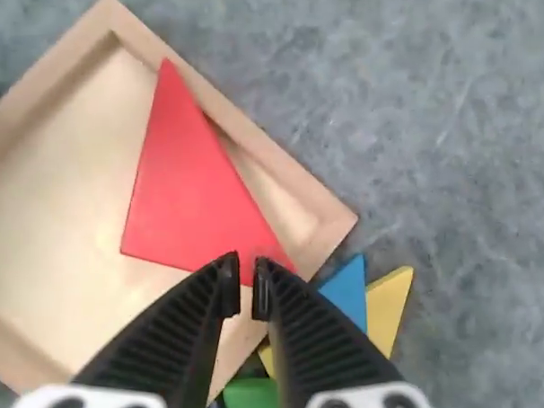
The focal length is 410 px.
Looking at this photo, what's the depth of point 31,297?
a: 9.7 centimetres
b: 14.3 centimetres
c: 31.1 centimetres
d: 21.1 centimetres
b
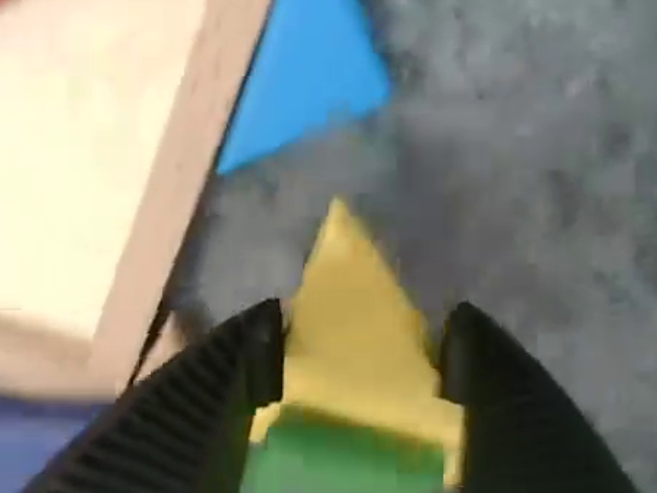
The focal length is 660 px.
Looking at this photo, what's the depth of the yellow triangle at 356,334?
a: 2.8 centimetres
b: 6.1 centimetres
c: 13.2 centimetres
c
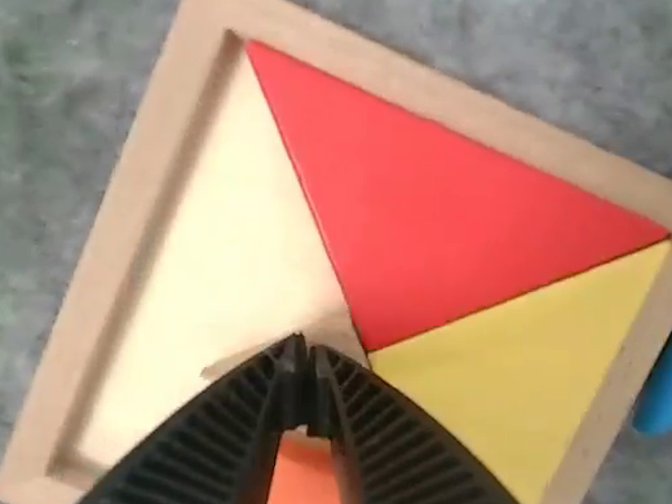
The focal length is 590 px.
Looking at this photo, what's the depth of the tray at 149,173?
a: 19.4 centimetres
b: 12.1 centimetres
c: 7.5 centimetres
b
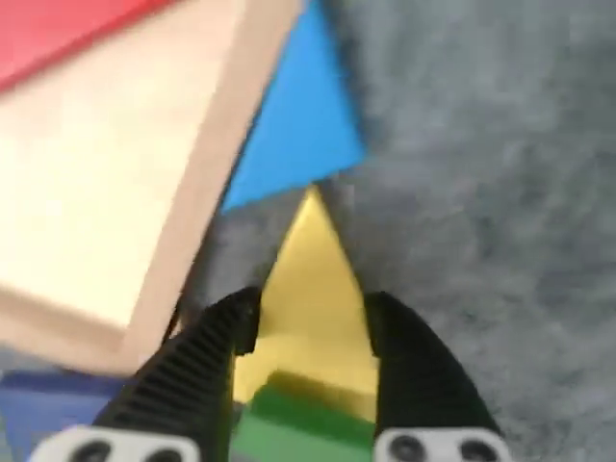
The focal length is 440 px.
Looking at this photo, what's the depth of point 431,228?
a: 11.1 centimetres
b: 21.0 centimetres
a
